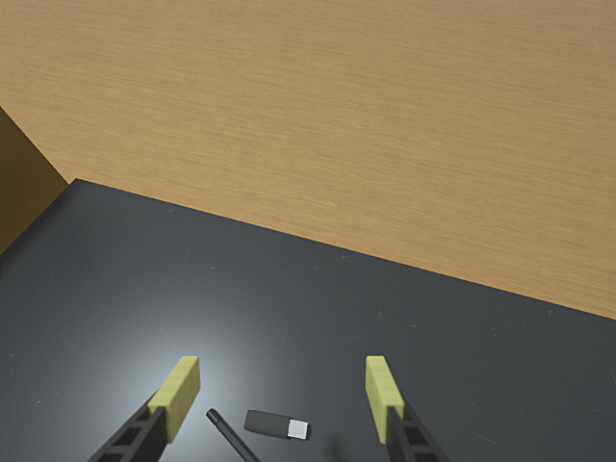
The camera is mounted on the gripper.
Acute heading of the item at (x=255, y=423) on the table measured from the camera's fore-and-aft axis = 83°
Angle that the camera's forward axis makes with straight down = 34°
